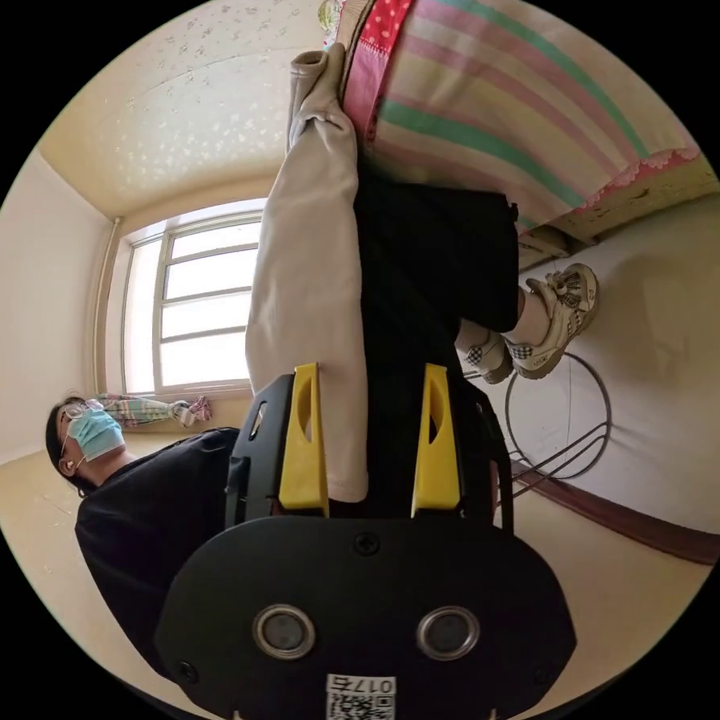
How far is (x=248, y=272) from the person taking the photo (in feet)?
6.23

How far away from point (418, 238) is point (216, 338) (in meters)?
2.13

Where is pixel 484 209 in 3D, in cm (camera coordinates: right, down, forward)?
(16.6, -20.7, 23.8)

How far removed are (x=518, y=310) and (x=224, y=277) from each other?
232.6cm

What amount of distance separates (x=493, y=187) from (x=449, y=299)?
181mm

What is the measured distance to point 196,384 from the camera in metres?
1.74

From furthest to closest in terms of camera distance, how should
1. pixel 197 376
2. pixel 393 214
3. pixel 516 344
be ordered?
pixel 197 376
pixel 516 344
pixel 393 214

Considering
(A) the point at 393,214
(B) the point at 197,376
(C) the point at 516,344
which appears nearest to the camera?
(A) the point at 393,214

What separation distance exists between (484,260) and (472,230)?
0.04 meters

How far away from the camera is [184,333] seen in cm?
180.4

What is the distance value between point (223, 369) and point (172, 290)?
3.481 ft

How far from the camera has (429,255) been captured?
24.8 centimetres

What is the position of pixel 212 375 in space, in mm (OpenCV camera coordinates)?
(-1371, 125, 1827)

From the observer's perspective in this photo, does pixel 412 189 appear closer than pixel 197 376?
Yes

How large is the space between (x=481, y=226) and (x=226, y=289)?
7.222ft

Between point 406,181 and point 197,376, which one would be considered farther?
point 197,376

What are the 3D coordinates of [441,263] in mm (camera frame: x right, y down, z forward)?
(99, -120, 252)

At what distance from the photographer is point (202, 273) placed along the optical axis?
1837 mm

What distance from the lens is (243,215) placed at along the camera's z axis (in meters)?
1.86

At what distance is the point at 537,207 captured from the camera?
0.23 metres

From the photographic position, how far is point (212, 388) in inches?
69.79

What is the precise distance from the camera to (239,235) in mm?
1914

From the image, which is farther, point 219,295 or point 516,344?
point 219,295
